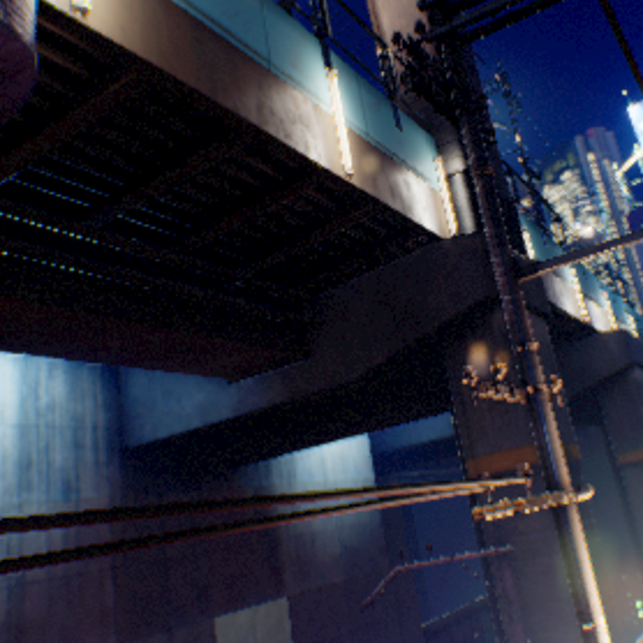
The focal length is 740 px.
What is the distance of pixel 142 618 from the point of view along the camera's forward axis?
17580 mm

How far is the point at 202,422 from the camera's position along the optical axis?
17156 mm

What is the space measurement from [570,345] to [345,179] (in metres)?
17.4

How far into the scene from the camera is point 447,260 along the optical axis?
1435cm

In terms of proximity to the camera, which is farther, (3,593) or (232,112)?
(3,593)

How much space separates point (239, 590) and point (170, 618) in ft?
8.11

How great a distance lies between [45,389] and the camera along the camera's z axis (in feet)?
55.7

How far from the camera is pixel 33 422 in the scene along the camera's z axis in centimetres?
1657

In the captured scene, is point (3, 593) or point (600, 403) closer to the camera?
point (3, 593)

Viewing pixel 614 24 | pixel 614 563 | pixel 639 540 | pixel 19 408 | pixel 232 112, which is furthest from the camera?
pixel 614 563

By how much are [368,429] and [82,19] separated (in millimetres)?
11976

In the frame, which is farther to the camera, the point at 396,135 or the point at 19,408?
the point at 19,408

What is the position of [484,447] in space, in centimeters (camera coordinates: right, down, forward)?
(316, 233, 1398)

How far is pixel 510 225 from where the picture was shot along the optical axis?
53.3ft

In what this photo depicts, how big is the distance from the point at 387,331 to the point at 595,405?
1519cm

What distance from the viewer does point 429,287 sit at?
1449 centimetres

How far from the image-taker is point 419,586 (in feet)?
234

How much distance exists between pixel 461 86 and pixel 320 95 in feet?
14.8

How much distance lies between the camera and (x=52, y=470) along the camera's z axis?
16641 mm

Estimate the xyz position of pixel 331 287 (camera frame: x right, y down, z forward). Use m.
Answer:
(0.33, -0.81, 16.65)

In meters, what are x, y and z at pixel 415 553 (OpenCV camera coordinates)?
(9.42, 21.74, 72.23)

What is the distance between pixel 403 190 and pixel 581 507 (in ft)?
24.2

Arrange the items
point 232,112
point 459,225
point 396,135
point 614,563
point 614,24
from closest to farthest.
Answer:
point 614,24, point 232,112, point 396,135, point 459,225, point 614,563
